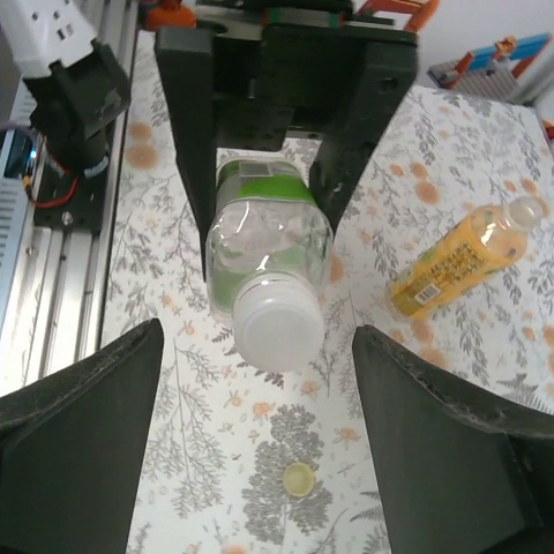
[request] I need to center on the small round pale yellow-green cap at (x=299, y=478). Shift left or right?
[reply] right
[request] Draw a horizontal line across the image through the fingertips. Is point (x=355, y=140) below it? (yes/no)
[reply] no
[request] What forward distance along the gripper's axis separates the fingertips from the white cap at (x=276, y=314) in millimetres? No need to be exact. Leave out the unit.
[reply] 9
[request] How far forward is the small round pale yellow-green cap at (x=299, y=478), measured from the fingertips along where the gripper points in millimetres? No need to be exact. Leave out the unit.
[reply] 54
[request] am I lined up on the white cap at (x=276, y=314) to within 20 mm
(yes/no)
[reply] yes
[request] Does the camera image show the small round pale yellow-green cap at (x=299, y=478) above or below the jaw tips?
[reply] below
